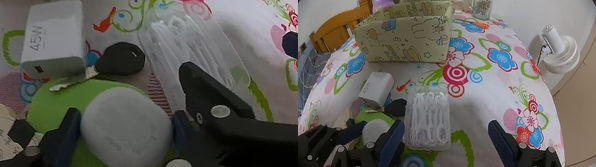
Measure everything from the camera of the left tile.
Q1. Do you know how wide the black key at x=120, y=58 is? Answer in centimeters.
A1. 3.7

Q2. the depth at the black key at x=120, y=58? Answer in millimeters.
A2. 154

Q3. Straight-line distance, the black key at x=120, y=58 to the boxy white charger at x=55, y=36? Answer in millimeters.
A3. 51

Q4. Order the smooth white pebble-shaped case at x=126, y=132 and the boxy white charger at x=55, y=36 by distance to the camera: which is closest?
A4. smooth white pebble-shaped case

